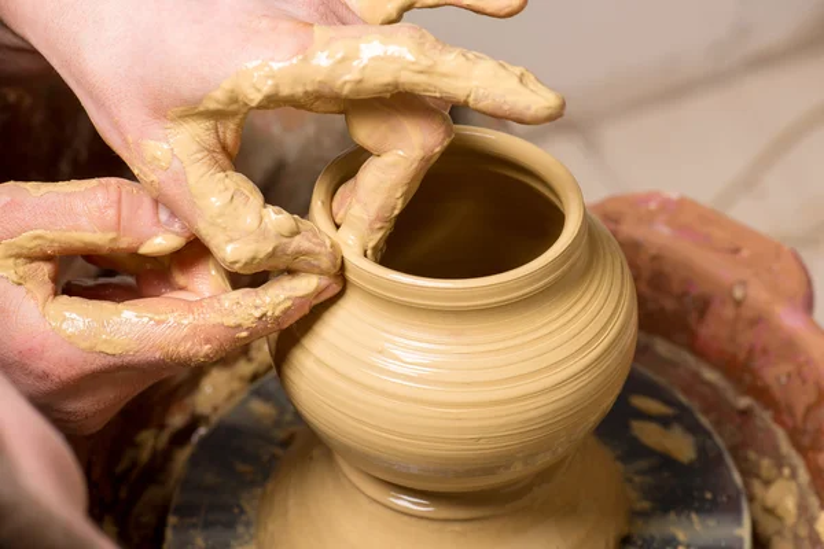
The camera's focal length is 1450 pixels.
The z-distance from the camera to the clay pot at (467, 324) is 17.6 inches.
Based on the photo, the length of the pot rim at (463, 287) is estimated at 3.2 inches.
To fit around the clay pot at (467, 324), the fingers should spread 4.5 inches.
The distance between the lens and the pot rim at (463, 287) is 17.2 inches.
